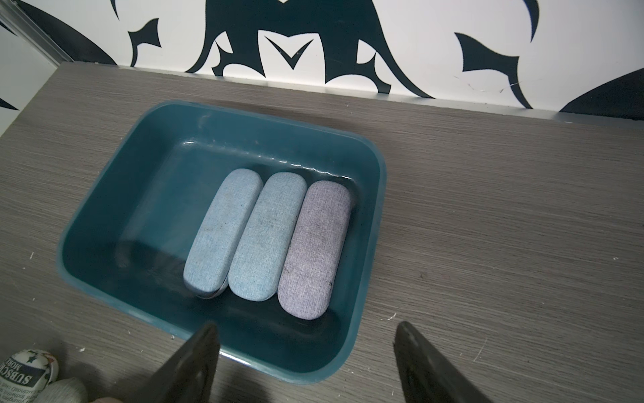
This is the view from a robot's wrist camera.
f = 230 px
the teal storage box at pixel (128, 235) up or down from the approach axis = down
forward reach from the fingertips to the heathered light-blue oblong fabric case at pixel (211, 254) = 0.152 m
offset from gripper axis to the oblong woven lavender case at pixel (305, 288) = left by 0.007 m, down by 0.097 m
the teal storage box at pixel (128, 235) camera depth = 0.317 m
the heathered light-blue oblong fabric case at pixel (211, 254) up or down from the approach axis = down
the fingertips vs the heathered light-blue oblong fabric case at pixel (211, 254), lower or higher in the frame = lower
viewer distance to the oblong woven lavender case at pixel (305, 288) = 0.242 m
